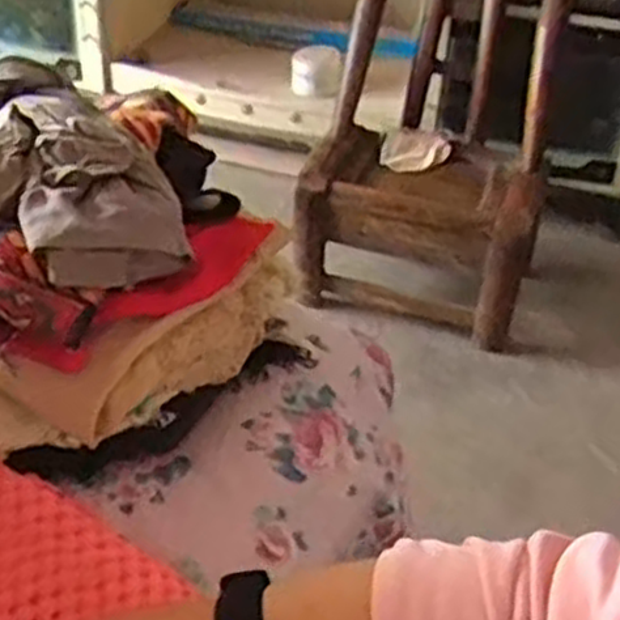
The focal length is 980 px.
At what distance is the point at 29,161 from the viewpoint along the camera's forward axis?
0.546 metres

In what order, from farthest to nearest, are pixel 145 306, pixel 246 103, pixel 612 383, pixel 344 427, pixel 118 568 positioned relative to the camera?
pixel 246 103
pixel 612 383
pixel 344 427
pixel 145 306
pixel 118 568

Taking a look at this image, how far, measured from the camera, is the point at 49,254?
1.659 ft

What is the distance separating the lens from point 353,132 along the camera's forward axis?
156.8 centimetres

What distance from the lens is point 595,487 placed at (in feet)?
4.235

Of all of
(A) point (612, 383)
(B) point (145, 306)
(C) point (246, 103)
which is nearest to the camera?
(B) point (145, 306)

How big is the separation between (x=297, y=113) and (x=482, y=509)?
2.863 feet

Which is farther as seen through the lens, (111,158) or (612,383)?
(612,383)

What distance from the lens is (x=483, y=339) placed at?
1497mm

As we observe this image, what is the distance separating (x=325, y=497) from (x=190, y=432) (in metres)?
0.093

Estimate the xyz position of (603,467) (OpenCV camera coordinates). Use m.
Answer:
(0.388, 0.209, 1.300)

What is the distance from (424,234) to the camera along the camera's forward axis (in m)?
1.458

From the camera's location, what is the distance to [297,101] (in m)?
1.858

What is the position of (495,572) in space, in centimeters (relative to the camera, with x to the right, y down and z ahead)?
(6.7, 9.5, 35.4)

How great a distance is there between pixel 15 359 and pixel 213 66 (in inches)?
58.60

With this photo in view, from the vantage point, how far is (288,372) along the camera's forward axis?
0.649 metres

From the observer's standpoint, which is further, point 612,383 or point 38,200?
point 612,383

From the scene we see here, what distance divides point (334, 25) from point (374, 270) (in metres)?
0.748

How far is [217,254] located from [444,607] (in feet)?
0.964

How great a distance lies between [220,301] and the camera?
57.7 centimetres

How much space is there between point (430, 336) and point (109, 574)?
1.078m

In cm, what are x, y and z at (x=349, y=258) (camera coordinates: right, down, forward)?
(6.1, -7.9, 151.5)

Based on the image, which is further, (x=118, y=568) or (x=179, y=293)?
(x=179, y=293)
